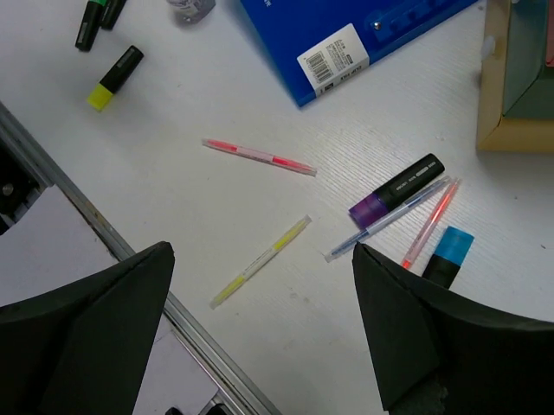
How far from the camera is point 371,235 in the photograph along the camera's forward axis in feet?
1.18

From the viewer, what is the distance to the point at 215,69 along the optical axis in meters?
0.45

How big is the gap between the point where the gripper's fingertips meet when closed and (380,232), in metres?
0.24

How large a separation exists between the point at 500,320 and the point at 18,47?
0.76 meters

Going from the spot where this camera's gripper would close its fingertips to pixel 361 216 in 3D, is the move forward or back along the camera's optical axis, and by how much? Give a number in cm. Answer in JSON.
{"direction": "forward", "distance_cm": 20.7}

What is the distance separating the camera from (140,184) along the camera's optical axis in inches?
17.82

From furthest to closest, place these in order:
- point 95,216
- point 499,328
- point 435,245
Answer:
point 95,216, point 435,245, point 499,328

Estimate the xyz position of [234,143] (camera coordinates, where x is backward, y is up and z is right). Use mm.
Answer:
(-425, 86, -54)

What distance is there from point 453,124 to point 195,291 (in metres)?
0.35

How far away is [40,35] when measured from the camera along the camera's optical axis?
55.8 cm

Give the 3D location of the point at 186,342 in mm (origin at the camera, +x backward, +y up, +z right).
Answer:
(-395, -152, -106)

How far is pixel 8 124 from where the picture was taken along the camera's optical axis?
54.2 cm

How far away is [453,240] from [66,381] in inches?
13.21

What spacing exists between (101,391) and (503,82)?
1.135ft

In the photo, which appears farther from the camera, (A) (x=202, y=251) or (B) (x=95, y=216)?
(B) (x=95, y=216)

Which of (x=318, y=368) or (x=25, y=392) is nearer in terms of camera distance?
(x=25, y=392)

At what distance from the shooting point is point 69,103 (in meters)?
0.51

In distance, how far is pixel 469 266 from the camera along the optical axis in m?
0.33

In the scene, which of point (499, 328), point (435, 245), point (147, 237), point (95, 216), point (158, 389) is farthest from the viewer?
point (95, 216)

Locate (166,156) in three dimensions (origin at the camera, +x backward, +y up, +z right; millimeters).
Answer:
(-449, 75, -147)

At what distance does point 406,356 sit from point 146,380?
1.288 ft

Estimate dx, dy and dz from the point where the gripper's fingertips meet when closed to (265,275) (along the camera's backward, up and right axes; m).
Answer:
(-0.236, -0.055, -0.007)

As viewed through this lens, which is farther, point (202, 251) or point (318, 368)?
point (202, 251)

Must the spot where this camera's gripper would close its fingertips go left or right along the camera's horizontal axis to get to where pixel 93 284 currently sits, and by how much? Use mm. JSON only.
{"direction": "left", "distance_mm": 46}

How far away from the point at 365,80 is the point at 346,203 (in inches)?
5.82

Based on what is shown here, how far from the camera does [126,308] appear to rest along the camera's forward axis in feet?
0.34

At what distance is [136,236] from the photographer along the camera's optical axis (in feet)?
1.45
